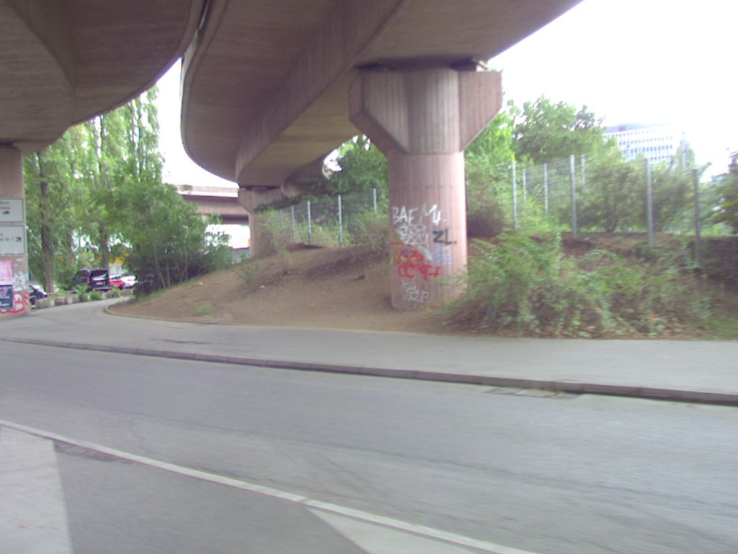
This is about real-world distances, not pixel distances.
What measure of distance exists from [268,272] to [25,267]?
423 inches

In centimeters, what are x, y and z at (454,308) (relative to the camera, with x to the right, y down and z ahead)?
(199, 73, 1670)

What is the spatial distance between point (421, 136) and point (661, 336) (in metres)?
7.59

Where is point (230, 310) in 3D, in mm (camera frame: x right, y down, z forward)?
(-4432, 1037, 21559)

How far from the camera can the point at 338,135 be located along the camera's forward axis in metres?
31.2

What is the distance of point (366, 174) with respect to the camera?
44.7 meters

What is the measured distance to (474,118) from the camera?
18.0m

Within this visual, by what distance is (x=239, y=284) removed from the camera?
25930 millimetres

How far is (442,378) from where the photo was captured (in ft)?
32.9

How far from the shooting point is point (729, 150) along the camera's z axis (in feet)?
49.7

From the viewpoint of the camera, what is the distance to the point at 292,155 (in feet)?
125

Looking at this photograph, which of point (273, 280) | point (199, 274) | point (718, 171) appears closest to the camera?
point (718, 171)

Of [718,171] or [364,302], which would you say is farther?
[364,302]

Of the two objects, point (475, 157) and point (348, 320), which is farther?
point (475, 157)

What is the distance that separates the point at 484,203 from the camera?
72.6 ft

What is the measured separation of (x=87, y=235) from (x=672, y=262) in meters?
57.5

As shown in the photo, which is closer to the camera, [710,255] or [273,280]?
[710,255]

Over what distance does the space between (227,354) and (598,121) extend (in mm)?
62298

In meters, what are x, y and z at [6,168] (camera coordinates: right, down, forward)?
(-15.03, -4.39, 26.96)

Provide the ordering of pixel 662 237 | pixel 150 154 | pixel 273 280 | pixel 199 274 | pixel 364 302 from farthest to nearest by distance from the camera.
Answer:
pixel 150 154
pixel 199 274
pixel 273 280
pixel 364 302
pixel 662 237

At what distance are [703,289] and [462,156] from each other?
631cm

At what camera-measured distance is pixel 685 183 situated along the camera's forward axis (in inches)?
703

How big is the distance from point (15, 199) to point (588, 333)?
2268cm
